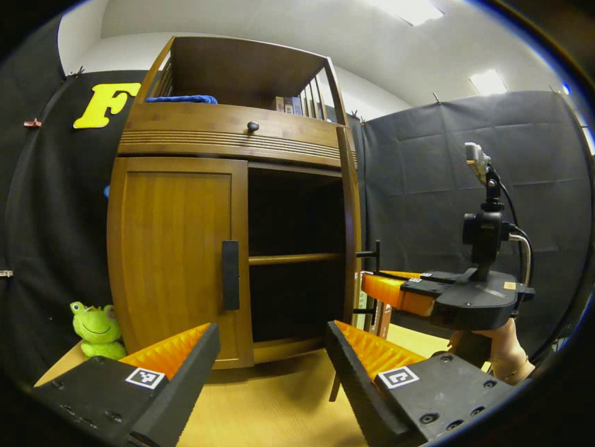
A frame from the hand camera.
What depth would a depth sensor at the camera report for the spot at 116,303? Its depth is about 30 centimeters.
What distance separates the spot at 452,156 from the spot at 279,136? I get 102 centimeters.
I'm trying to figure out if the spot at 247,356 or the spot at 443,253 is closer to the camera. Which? I'd say the spot at 247,356.
